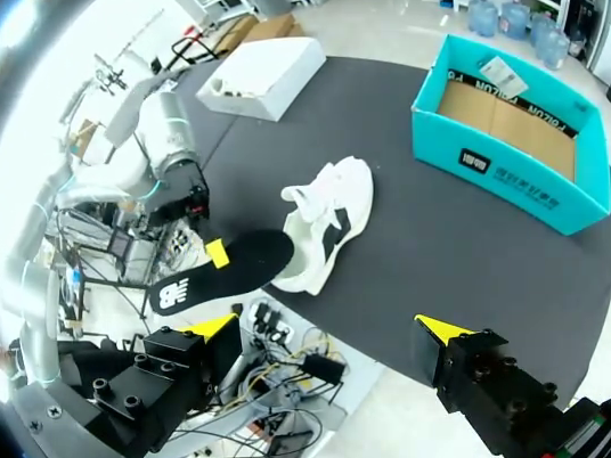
The range from the camera to the shoebox seen at [518, 138] is 35.9cm.
The camera is separated from the surface at [423, 310] by 38.4cm.
Between the shoebox seen at [518, 138] and the surface at [510, 130], the distance is 2.7cm.
The image puts the surface at [510, 130] at a depth of 37.1cm.
The z-distance from the camera to the surface at [294, 109] is 63.1cm.
Out of the surface at [197, 393] and the surface at [241, 141], closest to the camera is the surface at [197, 393].
Out of the surface at [220, 115] and the surface at [123, 272], the one further from the camera is the surface at [123, 272].
